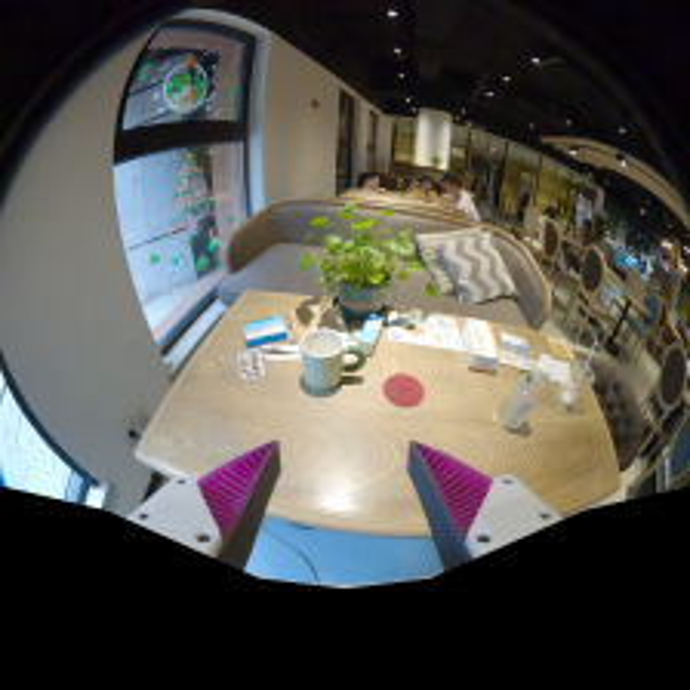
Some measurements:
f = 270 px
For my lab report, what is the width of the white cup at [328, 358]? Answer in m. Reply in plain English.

The real width of the white cup at [328, 358] is roughly 0.103 m.

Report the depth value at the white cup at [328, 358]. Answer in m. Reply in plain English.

Looking through the camera, the white cup at [328, 358] is about 0.490 m away.

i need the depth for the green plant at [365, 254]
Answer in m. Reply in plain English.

Looking through the camera, the green plant at [365, 254] is about 0.615 m away.

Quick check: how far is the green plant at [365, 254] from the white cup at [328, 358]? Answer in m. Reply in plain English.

The distance of the green plant at [365, 254] from the white cup at [328, 358] is about 0.282 m.

